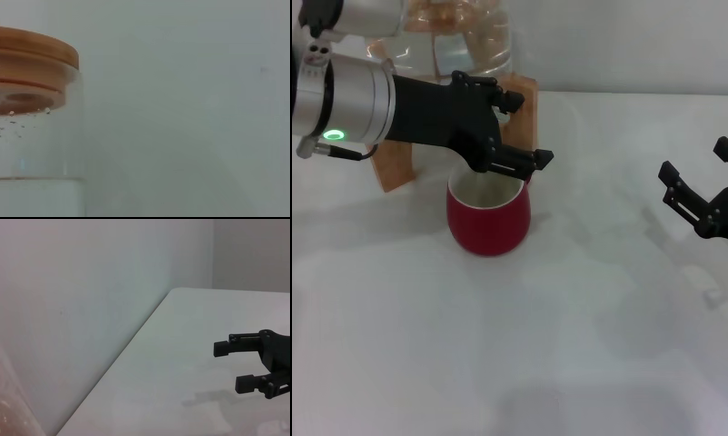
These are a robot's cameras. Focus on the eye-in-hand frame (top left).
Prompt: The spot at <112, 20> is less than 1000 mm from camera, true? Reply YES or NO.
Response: YES

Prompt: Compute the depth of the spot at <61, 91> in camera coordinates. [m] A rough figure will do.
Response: It's about 0.41 m away.

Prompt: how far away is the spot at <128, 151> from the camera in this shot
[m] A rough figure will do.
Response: Somewhere near 0.51 m.

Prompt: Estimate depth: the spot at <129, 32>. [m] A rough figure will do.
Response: 0.53 m or so.

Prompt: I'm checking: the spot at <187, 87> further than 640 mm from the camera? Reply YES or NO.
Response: NO

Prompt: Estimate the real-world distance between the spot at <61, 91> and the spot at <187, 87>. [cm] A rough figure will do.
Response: I'd say 12 cm.

